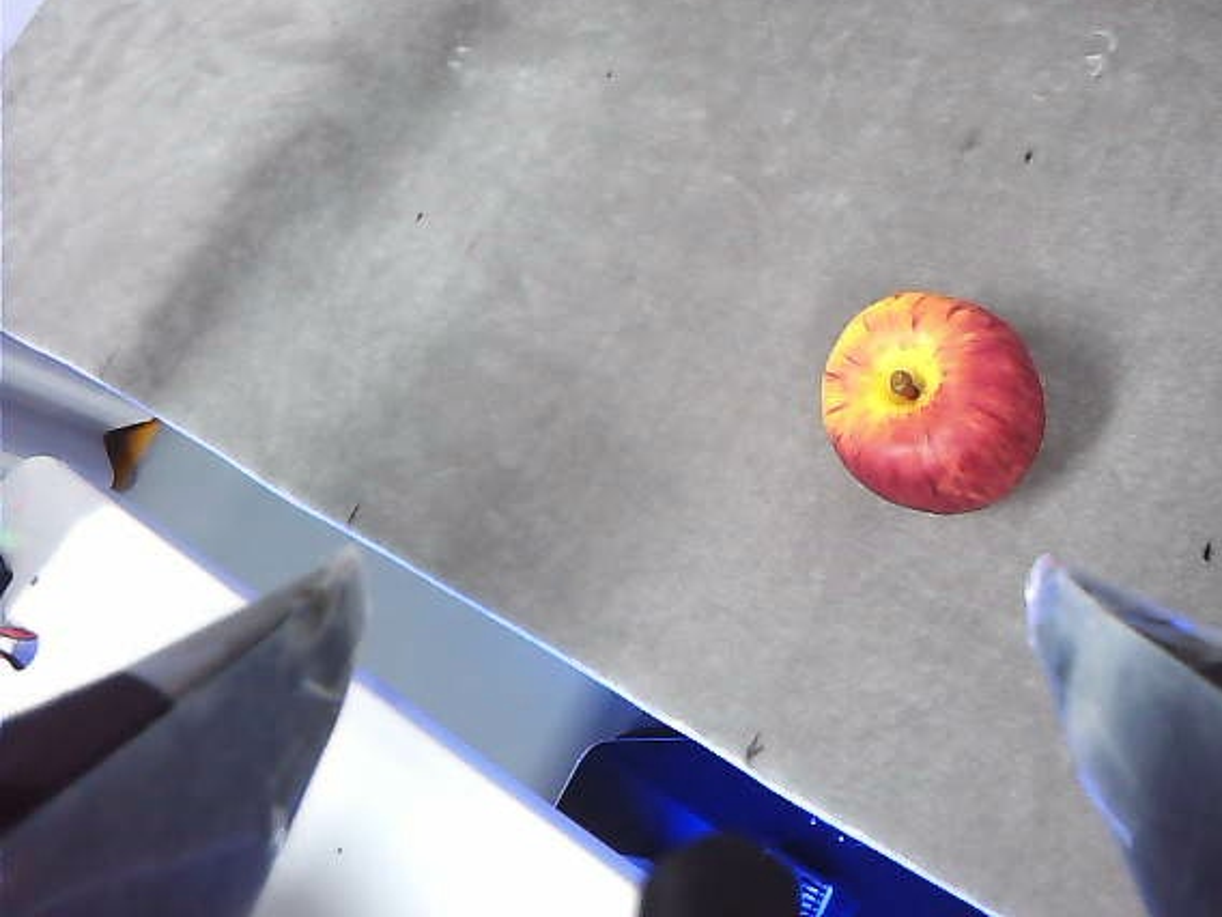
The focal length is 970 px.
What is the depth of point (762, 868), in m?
0.08
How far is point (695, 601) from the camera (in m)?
0.37
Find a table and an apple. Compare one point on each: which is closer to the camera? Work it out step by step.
Table: pixel (538, 207), depth ≈ 47.4 cm
Apple: pixel (934, 403), depth ≈ 29.7 cm
Comparison: 29.7 < 47.4
Closer to the camera: apple
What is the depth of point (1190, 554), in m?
0.31
